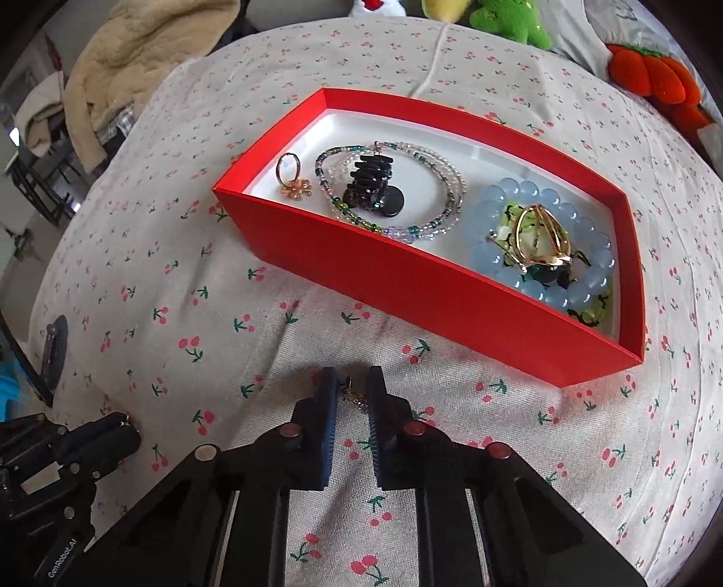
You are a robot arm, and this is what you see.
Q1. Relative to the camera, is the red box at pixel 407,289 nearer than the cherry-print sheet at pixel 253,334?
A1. Yes

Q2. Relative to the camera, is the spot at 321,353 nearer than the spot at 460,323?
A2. No

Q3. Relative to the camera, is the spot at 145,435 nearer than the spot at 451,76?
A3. Yes

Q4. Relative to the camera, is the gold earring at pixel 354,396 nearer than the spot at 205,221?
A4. Yes

